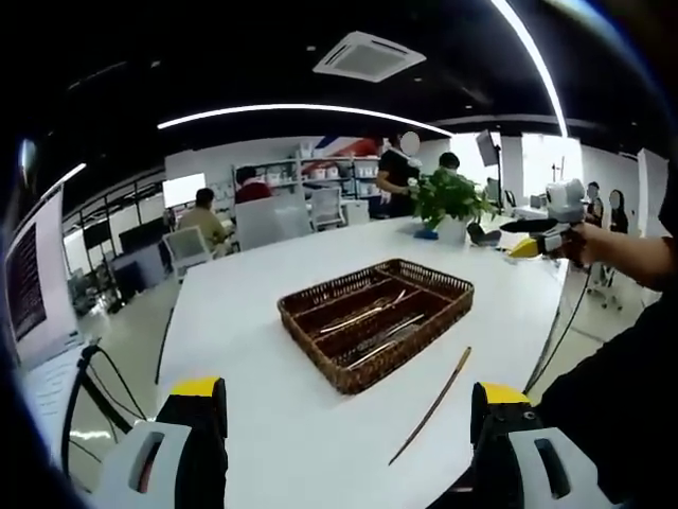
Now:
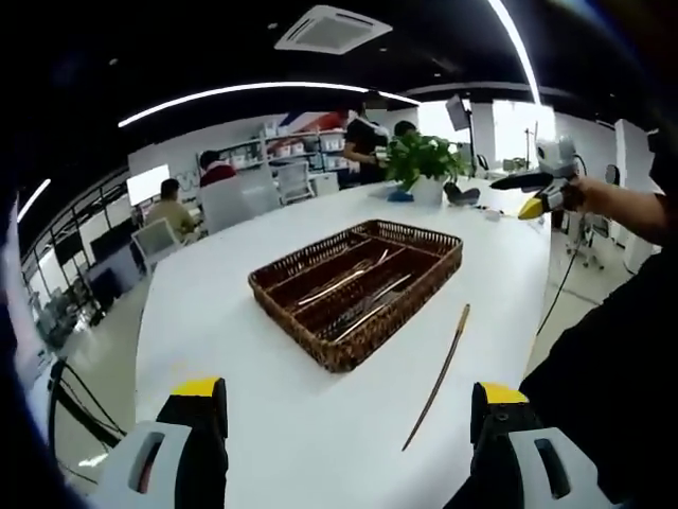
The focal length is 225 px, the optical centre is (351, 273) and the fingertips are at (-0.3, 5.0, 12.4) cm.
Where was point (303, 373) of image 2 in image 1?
[317, 393]
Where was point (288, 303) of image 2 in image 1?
[311, 330]
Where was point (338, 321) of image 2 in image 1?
[353, 351]
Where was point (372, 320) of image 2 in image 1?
[380, 354]
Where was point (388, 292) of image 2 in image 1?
[400, 329]
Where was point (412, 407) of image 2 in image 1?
[404, 429]
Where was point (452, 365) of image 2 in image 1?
[445, 399]
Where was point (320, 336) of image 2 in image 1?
[336, 362]
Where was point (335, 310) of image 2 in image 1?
[351, 341]
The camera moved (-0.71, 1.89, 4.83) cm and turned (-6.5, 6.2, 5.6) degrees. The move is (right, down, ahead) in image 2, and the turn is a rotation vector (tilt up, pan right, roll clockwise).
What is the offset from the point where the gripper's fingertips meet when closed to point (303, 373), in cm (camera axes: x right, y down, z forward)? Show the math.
Same point in image 1: (317, 393)
Lens distortion: too large to triangulate
Depth ≈ 25.2 cm
Right of the camera ≈ -5.9 cm
Down from the camera ≈ 12.3 cm
From the fingertips = (right, down, depth) - fingertips = (-5.9, 12.3, 25.2) - (-0.3, 5.0, 12.4) = (-5.6, 7.3, 12.8) cm
Is that point where the fingertips would close? no
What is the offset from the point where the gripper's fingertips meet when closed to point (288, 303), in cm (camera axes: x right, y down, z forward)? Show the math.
Same point in image 1: (311, 330)
Lens distortion: small
Corrected for the turn = (311, 330) rotated by (6.5, -6.2, -5.6) degrees = (291, 309)
Disparity in y = 309 - 303 = 6 px, too small to triangulate
Depth ≈ 35.5 cm
Right of the camera ≈ -10.2 cm
Down from the camera ≈ 4.9 cm
From the fingertips = (right, down, depth) - fingertips = (-10.2, 4.9, 35.5) - (-0.3, 5.0, 12.4) = (-9.9, -0.1, 23.1) cm
Is that point where the fingertips would close? no
